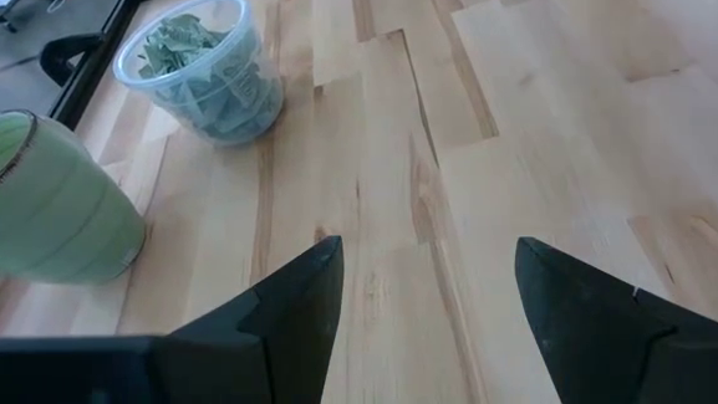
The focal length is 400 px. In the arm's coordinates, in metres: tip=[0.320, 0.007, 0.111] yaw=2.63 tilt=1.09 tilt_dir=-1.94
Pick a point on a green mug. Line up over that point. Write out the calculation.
Green mug: at (69, 224)
Going straight down, the gripper lands at: (479, 371)
Gap right in the image ~ -0.221 m
Gap up in the image ~ 0.080 m
Image right, in the arm's axes = (cos(yaw), sin(yaw)) = (cos(2.63), sin(2.63)) = (-0.872, 0.490)
Image up, in the arm's axes = (-sin(yaw), cos(yaw)) = (-0.490, -0.872)
Move = gap right * image right + gap up * image up = -0.221 * (-0.872, 0.490) + 0.080 * (-0.490, -0.872) = (0.154, -0.178) m
Goal = tip + move = (0.320, 0.007) + (0.154, -0.178) = (0.474, -0.171) m
Length of the move = sqrt(0.154**2 + (-0.178)**2) = 0.235 m
Already lined up (within 0.02 m)? 0.235 >= 0.02, so no
